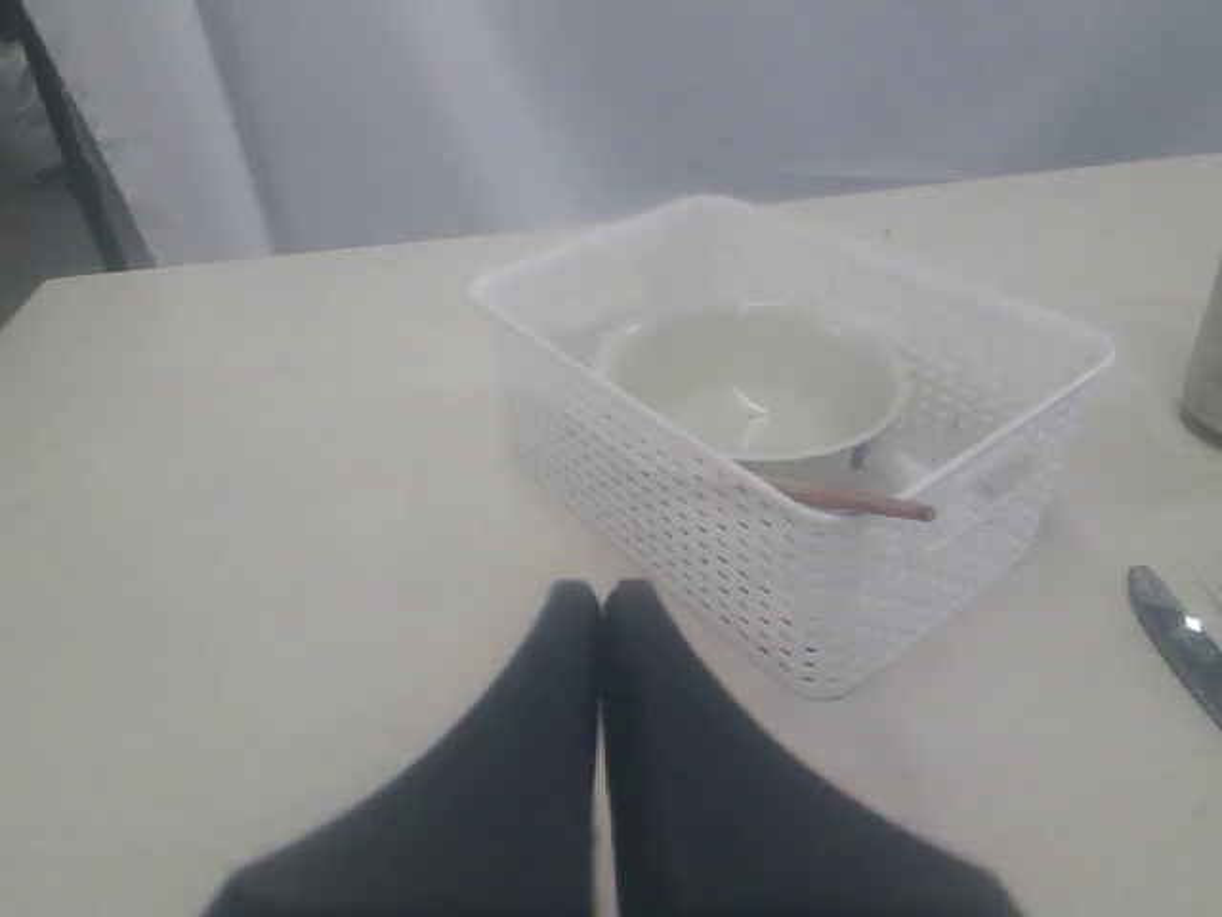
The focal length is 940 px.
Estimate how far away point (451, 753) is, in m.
0.075
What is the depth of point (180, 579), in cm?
40.0
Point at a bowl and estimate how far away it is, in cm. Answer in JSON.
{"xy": [743, 383], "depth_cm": 47.2}
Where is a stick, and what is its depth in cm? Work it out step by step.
Position in the image: (858, 501)
Edge pixels: (782, 491), (935, 515)
Size in the image = √((935 − 782)² + (515 − 491)²) = 155 px
True size ≈ 4.4 cm
Depth = focal length × true size ÷ size in the image = 940 × 4.4 ÷ 155 = 26.7 cm
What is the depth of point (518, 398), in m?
0.415
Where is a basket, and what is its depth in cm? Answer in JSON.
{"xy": [669, 516], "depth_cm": 33.5}
